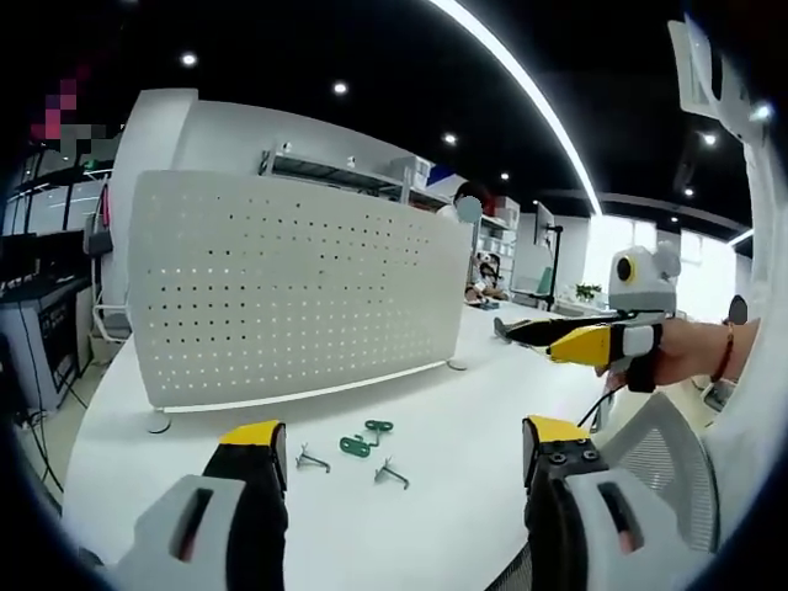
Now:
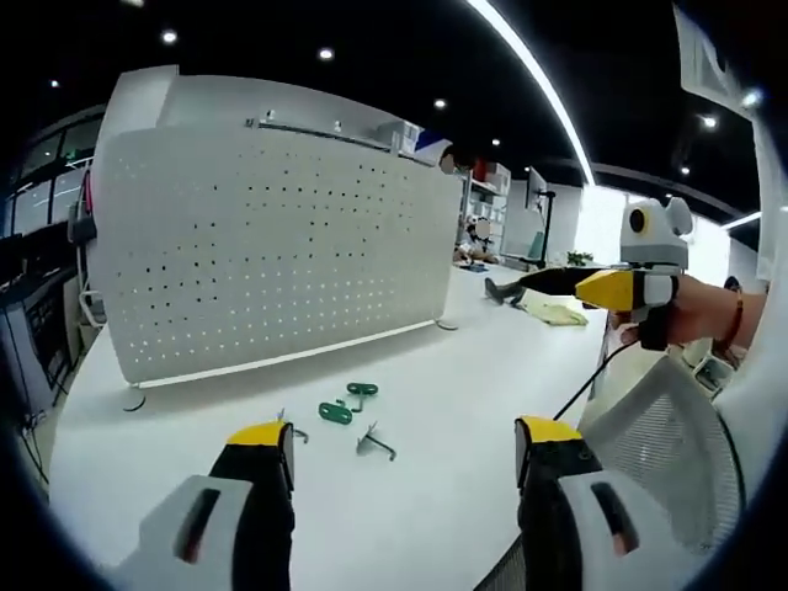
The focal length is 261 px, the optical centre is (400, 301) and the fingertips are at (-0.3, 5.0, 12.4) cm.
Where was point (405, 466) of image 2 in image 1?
[418, 496]
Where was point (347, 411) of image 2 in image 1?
[365, 445]
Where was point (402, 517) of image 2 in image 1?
[414, 539]
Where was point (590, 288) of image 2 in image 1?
[566, 347]
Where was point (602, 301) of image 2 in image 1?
[579, 358]
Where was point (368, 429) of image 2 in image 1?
[384, 462]
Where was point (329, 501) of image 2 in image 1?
[349, 525]
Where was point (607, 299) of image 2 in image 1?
[584, 356]
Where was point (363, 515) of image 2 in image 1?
[380, 537]
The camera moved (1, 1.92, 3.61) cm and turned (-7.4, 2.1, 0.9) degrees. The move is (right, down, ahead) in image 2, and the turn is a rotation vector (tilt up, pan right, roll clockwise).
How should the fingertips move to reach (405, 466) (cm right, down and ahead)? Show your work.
Same point in image 1: (418, 496)
Lens distortion: too large to triangulate
Depth by eye: about 24.5 cm
Right of the camera: about 0.6 cm
Down from the camera: about 18.0 cm
Offset = (right, down, depth) - fingertips = (0.6, 18.0, 24.5) - (-0.3, 5.0, 12.4) = (0.9, 13.0, 12.1) cm
Between the fingers? no
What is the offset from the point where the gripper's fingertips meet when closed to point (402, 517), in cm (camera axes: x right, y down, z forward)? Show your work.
Same point in image 1: (414, 539)
Lens distortion: too large to triangulate
Depth by eye: about 18.0 cm
Right of the camera: about 0.1 cm
Down from the camera: about 20.0 cm
Offset = (right, down, depth) - fingertips = (0.1, 20.0, 18.0) - (-0.3, 5.0, 12.4) = (0.4, 15.0, 5.6) cm
Between the fingers? no
